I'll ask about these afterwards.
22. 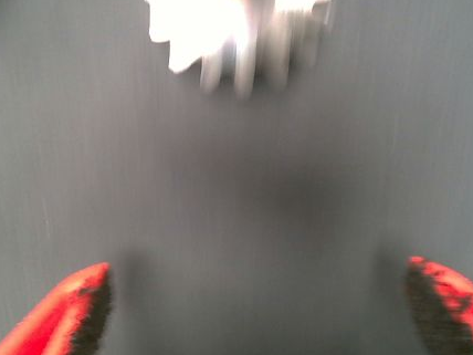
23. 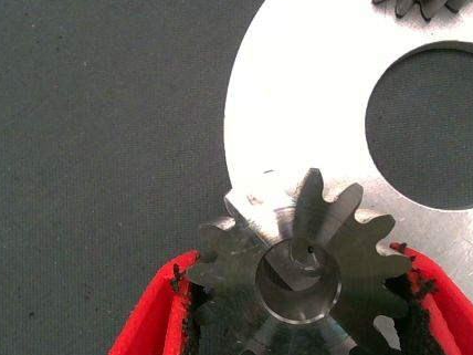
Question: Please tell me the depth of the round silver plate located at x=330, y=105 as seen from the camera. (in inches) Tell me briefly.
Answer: Roughly 5.1 in from the viewpoint.

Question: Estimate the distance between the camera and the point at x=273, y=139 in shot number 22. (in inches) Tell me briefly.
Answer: That's 4.6 in.

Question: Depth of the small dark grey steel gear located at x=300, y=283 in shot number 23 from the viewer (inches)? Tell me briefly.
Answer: Maybe 3.5 in.

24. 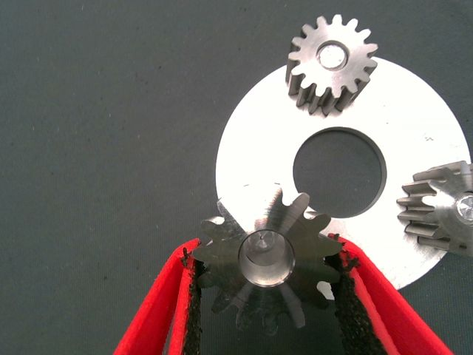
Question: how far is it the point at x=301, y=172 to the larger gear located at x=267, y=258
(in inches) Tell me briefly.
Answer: About 3.5 in, straight-line.

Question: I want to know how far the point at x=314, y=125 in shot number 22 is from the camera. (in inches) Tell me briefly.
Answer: About 4.6 in.

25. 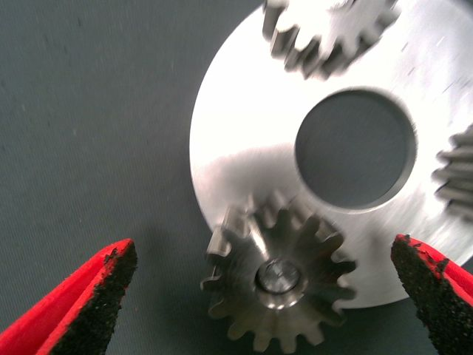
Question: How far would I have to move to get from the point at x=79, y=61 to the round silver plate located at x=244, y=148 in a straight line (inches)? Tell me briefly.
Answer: ~3.2 in

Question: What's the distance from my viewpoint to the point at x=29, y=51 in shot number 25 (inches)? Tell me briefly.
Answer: 4.8 in or so.

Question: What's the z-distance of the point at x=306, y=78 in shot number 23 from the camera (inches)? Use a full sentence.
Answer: The point at x=306, y=78 in shot number 23 sits about 5.2 in away.

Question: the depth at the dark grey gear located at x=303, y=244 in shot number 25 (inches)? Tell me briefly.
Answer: About 3.5 in.

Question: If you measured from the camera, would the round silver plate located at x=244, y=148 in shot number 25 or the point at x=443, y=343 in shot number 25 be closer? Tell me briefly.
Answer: Looks like the point at x=443, y=343 in shot number 25.

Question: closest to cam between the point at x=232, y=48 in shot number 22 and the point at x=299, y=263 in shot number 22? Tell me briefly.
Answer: The point at x=232, y=48 in shot number 22, it seems.

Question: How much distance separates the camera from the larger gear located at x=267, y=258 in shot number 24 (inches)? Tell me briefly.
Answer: 3.4 in or so.

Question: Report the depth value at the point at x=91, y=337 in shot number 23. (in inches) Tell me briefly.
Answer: That's 5.9 in.

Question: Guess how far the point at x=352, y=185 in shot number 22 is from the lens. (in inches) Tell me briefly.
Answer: 4.8 in or so.

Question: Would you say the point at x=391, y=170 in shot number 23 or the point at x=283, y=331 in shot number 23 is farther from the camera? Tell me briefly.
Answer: I think the point at x=391, y=170 in shot number 23.

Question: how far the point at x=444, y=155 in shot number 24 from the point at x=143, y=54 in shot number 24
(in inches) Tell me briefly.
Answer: ~7.6 in

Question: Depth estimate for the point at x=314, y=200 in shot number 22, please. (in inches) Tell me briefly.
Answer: Roughly 4.8 in from the viewpoint.

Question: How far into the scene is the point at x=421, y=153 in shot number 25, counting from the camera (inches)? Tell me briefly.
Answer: 4.7 in.

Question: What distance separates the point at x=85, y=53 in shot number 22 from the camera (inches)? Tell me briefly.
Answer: Its depth is about 4.3 in.

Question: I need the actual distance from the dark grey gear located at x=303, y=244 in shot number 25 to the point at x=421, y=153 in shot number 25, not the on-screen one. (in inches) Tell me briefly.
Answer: Approximately 2.8 in.

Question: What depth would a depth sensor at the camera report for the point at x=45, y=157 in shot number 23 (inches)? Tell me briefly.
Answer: Roughly 6.0 in.

